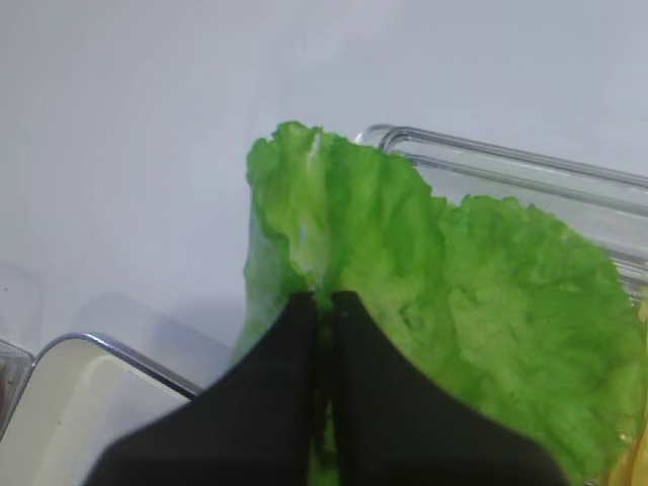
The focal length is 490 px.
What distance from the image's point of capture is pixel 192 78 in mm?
302

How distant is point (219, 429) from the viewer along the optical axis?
6.0 cm

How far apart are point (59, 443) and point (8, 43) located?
11.14 inches

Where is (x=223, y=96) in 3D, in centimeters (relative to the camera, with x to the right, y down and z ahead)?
(-6.1, -7.7, 29.2)

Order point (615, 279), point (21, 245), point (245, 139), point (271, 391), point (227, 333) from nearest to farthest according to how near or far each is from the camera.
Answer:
1. point (271, 391)
2. point (615, 279)
3. point (227, 333)
4. point (245, 139)
5. point (21, 245)

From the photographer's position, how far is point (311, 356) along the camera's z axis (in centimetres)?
9.3

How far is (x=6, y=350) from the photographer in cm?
29.7

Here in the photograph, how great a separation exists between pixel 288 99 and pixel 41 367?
0.627 ft

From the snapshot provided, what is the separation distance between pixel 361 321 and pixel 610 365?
0.115m

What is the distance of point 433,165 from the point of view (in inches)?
7.16

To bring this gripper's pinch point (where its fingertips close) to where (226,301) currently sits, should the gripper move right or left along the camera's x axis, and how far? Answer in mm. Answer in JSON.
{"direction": "left", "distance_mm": 52}

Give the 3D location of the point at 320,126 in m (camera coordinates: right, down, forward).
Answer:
(-0.003, -0.055, 0.267)

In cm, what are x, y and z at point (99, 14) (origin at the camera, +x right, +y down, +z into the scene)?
(-15.5, -14.6, 34.1)

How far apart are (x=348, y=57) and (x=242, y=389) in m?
0.232

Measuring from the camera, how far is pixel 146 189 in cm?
29.4

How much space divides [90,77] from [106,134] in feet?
0.153

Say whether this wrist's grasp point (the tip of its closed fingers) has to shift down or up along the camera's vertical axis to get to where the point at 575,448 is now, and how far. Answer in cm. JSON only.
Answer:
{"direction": "down", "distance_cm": 4.8}

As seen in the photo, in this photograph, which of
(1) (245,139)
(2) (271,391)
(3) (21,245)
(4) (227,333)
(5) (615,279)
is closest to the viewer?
(2) (271,391)

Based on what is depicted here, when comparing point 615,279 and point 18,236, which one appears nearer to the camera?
point 615,279

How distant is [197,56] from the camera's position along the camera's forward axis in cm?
30.5

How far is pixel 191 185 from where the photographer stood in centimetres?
28.4

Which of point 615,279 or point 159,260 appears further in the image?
point 159,260

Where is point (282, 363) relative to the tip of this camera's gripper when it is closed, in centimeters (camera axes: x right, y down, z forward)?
(-0.7, -0.2, -4.0)

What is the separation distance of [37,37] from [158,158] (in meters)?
0.152

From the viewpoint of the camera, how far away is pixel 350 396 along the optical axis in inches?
2.83

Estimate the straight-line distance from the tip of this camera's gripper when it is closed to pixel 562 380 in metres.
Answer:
0.100

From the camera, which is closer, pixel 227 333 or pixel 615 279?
pixel 615 279
